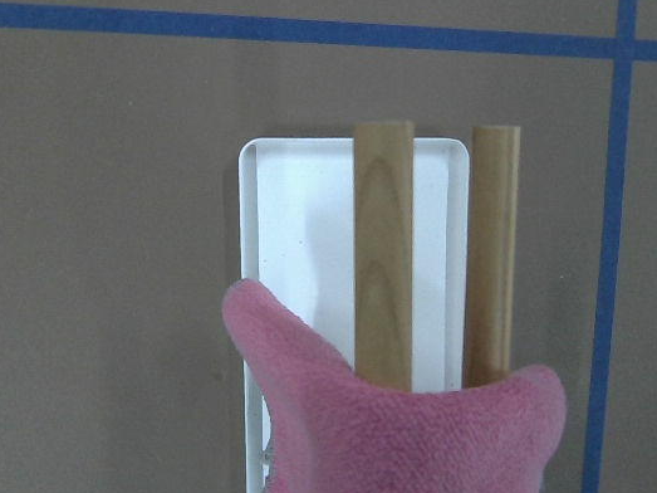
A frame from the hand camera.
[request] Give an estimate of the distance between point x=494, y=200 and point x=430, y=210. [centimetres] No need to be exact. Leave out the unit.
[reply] 10
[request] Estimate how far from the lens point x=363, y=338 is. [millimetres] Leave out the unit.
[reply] 146
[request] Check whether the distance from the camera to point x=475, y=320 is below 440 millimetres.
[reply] yep
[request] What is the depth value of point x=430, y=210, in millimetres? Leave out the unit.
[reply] 279
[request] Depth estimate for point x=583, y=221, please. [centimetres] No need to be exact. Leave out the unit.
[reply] 29
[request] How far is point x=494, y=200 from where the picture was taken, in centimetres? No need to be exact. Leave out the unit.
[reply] 17
